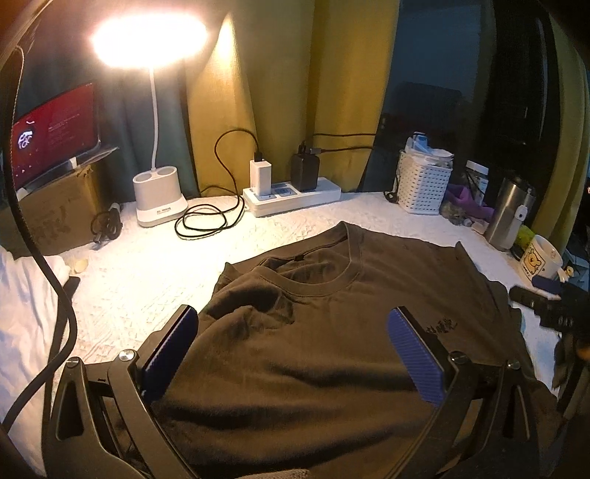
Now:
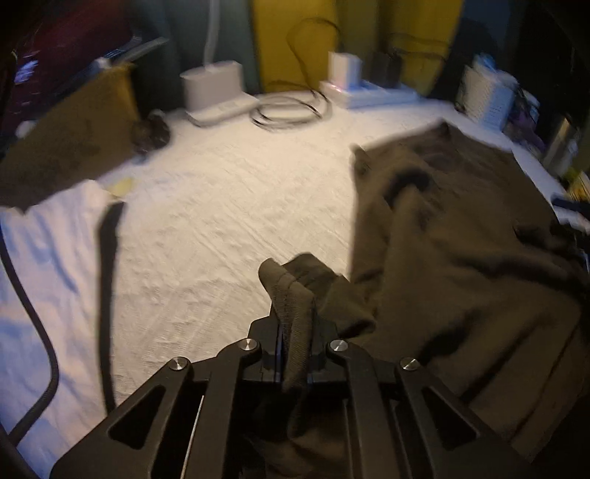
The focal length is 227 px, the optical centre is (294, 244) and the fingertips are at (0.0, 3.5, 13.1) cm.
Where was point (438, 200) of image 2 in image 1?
[284, 314]
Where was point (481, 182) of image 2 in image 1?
[362, 287]
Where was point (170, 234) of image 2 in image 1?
[99, 310]
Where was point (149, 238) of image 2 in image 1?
[88, 309]
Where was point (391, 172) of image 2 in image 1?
[226, 293]
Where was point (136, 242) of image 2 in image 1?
[80, 308]
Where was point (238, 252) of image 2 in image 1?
[128, 333]
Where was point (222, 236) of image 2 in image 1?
[123, 321]
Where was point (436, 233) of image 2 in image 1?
[257, 343]
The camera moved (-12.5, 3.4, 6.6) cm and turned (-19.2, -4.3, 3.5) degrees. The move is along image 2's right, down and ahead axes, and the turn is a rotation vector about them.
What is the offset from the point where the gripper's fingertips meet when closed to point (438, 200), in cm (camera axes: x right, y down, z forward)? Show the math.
In image 1: (284, 314)
Lens distortion: too large to triangulate
Depth by eye ≈ 17.5 cm
Right of the camera ≈ 13.2 cm
Down from the camera ≈ -4.0 cm
From the fingertips = (right, down, depth) − fingertips = (13.2, -4.0, 17.5) − (0.0, 3.5, 13.1) = (13.2, -7.5, 4.4) cm
Is that point where the fingertips would close? no
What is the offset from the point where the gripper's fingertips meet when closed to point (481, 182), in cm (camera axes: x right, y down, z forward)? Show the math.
In image 1: (362, 287)
Lens distortion: too large to triangulate
Depth by eye ≈ 19.6 cm
Right of the camera ≈ 22.6 cm
Down from the camera ≈ -7.5 cm
From the fingertips = (right, down, depth) − fingertips = (22.6, -7.5, 19.6) − (0.0, 3.5, 13.1) = (22.6, -11.0, 6.5) cm
Is that point where the fingertips would close? no
